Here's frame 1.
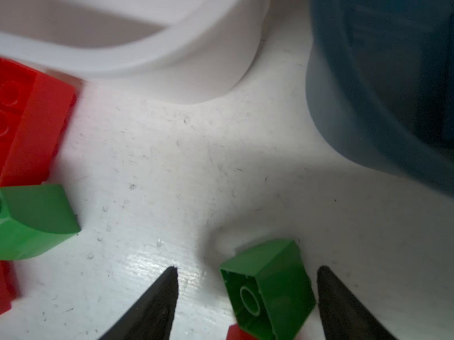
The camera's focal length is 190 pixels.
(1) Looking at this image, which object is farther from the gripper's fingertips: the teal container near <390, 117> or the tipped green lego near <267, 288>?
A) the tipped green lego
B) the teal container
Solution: B
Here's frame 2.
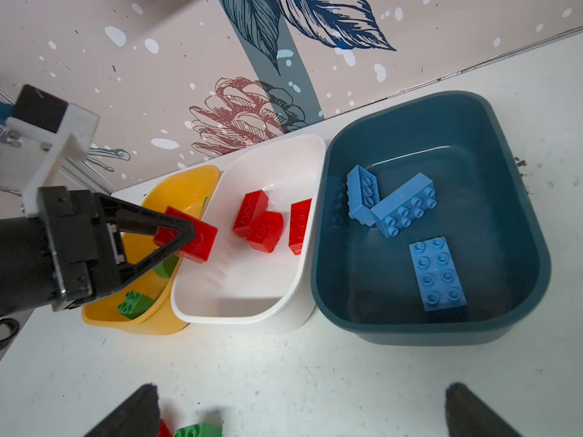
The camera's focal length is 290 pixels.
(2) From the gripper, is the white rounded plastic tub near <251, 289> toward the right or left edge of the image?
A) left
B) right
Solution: A
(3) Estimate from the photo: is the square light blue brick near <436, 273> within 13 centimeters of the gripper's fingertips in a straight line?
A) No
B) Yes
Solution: A
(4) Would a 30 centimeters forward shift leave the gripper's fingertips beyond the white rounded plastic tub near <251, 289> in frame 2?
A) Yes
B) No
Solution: A
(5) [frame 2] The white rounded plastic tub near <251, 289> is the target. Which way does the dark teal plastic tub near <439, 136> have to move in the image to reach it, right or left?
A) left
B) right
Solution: A
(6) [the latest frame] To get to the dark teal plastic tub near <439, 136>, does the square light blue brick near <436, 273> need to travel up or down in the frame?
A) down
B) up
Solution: B
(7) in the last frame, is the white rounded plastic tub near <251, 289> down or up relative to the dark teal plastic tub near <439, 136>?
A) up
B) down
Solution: B
